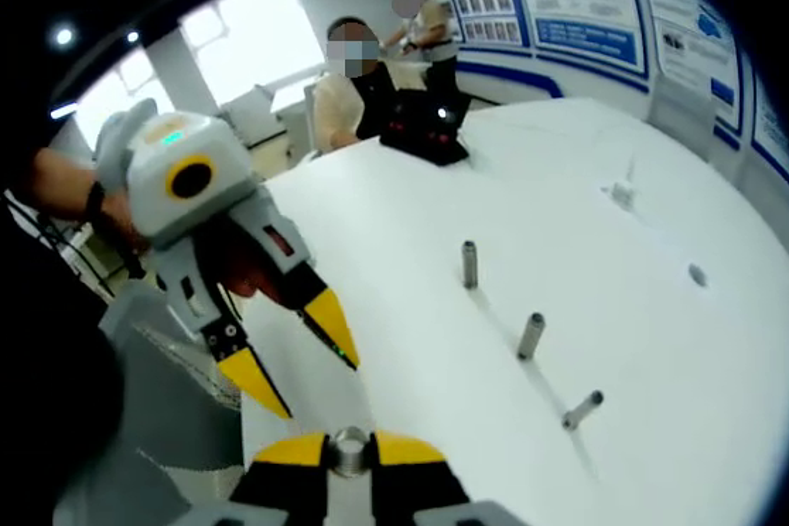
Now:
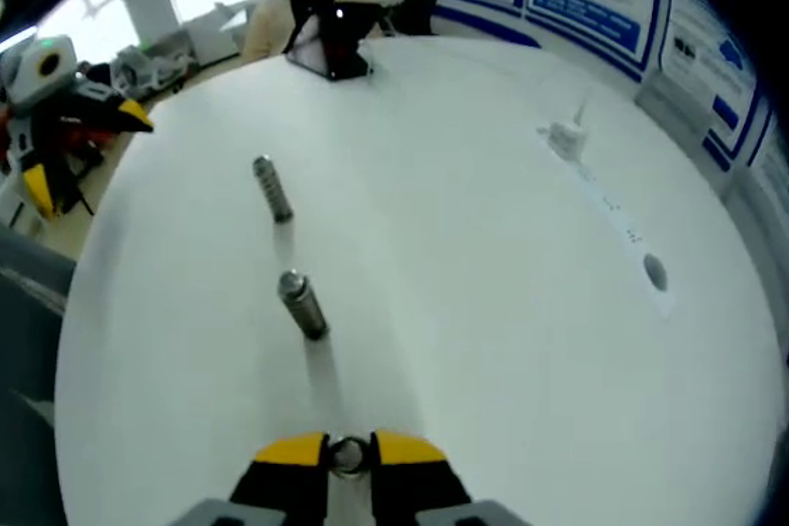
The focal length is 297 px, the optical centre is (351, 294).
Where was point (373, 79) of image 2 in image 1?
[473, 162]
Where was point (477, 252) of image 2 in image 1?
[596, 291]
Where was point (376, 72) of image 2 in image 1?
[472, 155]
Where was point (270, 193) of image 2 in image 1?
[471, 266]
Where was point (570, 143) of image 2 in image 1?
[628, 198]
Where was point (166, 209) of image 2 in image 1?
[349, 282]
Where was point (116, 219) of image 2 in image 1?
hidden
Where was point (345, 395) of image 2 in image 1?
[553, 391]
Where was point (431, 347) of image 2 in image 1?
[589, 352]
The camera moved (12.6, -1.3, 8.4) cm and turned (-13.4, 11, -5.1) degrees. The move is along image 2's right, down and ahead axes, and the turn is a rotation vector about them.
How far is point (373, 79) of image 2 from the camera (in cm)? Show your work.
In image 1: (473, 162)
Lens distortion: too large to triangulate
Depth by eye ≈ 35.0 cm
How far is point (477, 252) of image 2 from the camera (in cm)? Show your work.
In image 1: (596, 291)
Lens distortion: too large to triangulate
Depth by eye ≈ 19.5 cm
